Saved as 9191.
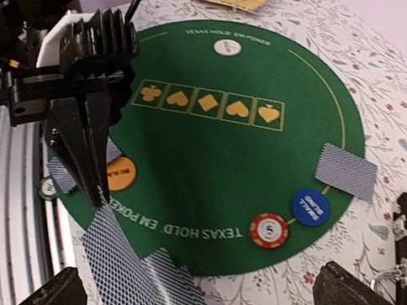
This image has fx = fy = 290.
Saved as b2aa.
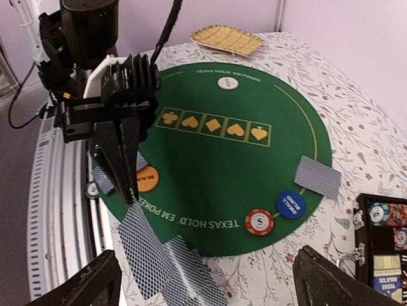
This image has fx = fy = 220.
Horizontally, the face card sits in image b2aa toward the right.
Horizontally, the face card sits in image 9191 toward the right.
